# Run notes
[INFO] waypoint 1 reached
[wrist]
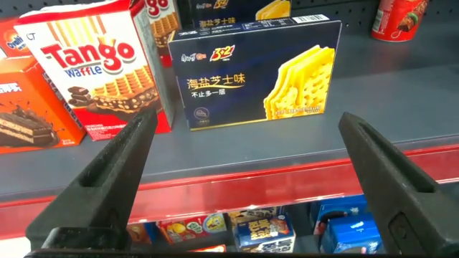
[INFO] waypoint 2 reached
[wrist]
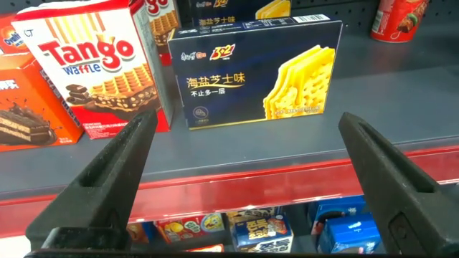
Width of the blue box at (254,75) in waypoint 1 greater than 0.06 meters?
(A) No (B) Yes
B
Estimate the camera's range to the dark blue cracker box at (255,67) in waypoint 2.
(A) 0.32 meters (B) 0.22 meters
B
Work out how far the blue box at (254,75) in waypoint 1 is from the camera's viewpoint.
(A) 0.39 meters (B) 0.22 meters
B
